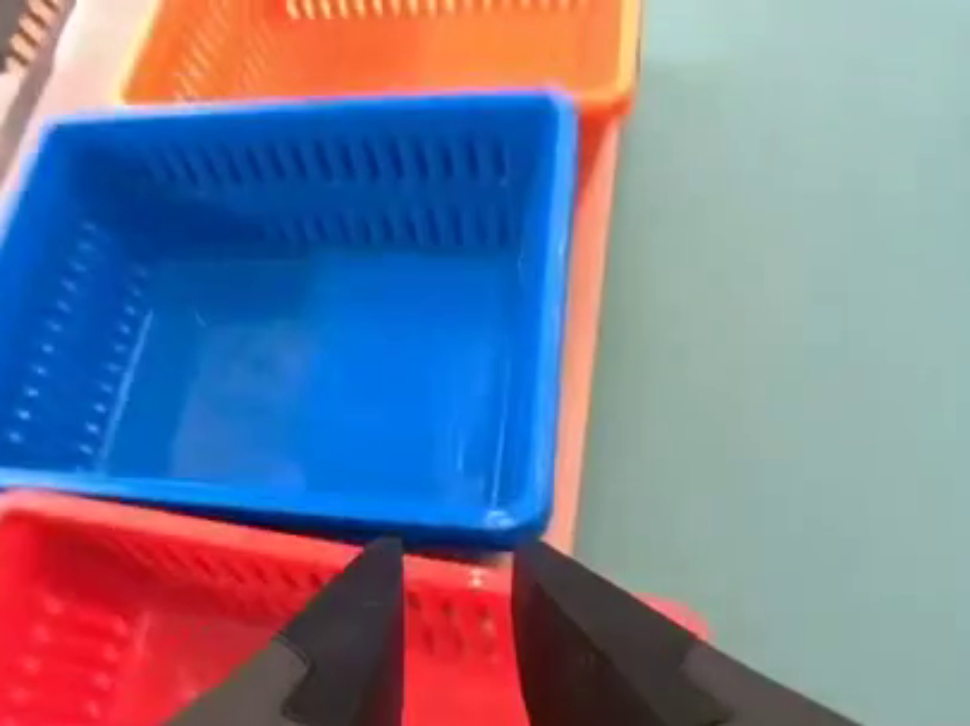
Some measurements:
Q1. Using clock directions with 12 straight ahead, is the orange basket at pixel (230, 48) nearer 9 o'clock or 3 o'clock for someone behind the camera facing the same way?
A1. 9 o'clock

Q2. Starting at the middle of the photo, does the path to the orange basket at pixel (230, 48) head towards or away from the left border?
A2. Towards

